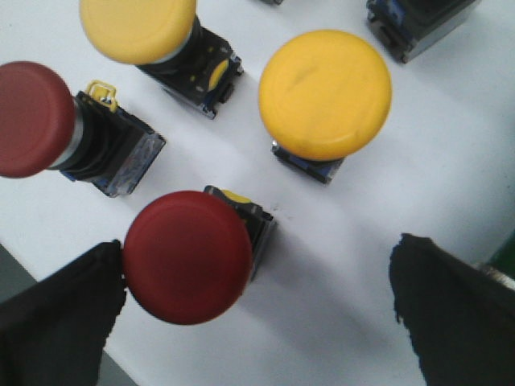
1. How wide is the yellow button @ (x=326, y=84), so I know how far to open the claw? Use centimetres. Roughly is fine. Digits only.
4
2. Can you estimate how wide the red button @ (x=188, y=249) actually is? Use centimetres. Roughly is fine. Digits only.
4
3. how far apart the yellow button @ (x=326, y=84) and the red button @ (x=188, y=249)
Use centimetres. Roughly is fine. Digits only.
6
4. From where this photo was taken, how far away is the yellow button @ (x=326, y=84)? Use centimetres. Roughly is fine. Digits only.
11
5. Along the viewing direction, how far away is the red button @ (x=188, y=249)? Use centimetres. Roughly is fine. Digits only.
11
